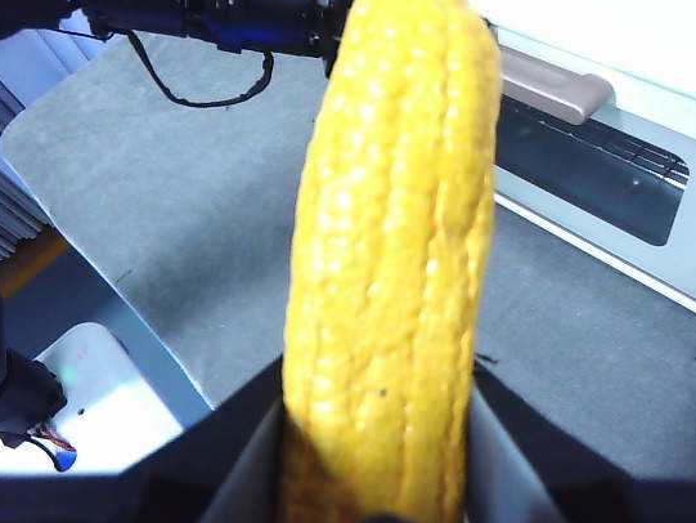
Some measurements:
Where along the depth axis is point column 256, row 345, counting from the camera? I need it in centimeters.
Estimated at 48.8 cm.
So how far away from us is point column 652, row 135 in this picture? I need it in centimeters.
29.8 cm.
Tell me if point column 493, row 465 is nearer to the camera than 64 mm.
no
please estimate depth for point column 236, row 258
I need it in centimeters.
Estimated at 54.4 cm.
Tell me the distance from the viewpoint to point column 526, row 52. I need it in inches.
The depth is 12.5 in.
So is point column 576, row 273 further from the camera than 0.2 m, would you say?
yes
